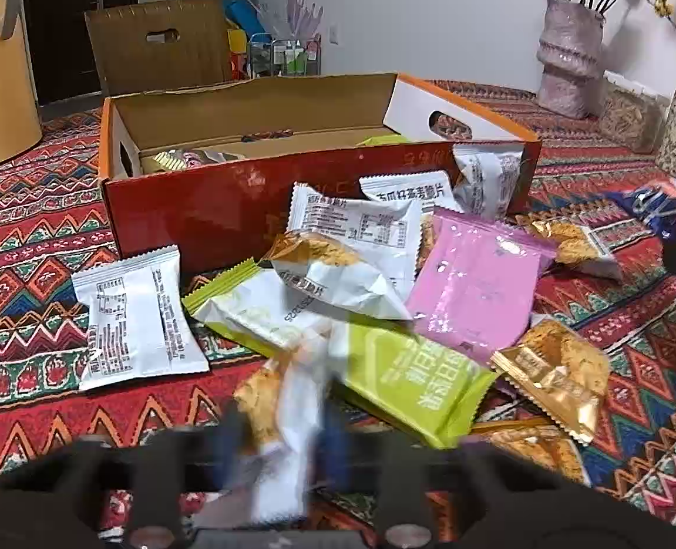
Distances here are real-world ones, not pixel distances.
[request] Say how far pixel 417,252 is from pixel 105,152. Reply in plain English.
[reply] About 7.7 in apart.
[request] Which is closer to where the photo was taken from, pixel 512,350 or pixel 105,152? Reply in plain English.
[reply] pixel 512,350
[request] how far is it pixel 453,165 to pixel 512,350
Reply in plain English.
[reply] Straight line: 5.7 in.
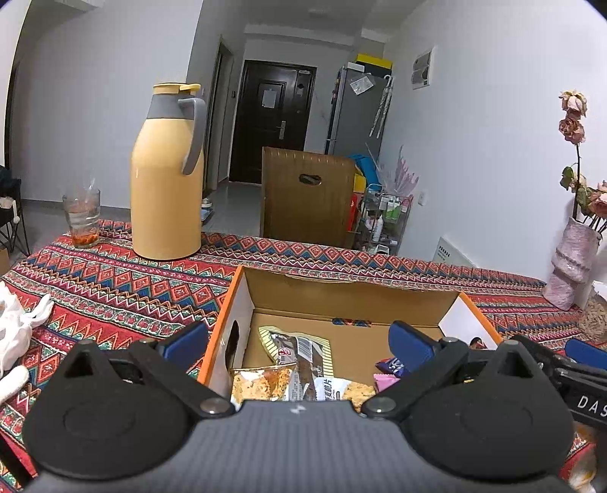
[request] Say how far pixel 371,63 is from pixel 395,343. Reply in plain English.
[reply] About 130.7 in apart.
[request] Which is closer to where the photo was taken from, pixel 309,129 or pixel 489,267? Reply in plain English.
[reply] pixel 489,267
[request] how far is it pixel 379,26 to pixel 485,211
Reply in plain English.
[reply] Straight line: 117.3 in.
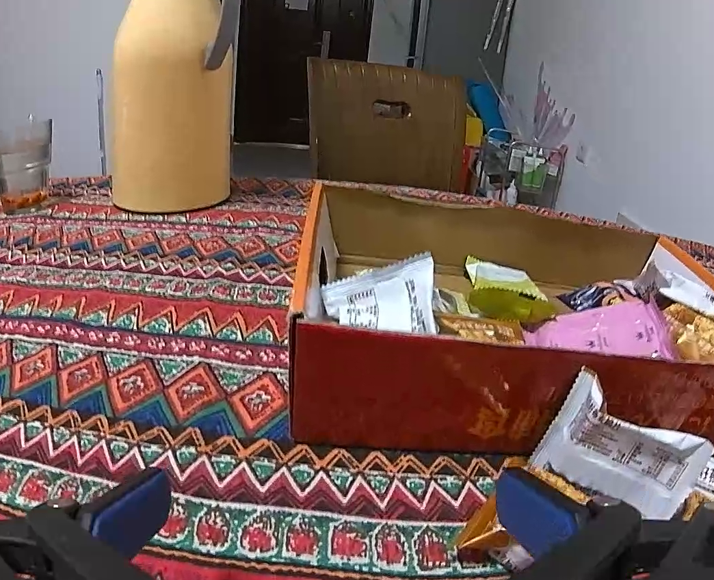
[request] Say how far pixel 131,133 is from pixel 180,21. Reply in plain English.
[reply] About 5.1 in apart.
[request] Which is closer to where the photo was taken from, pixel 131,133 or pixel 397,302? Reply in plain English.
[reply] pixel 397,302
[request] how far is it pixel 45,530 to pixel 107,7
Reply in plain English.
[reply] Straight line: 113.8 in.
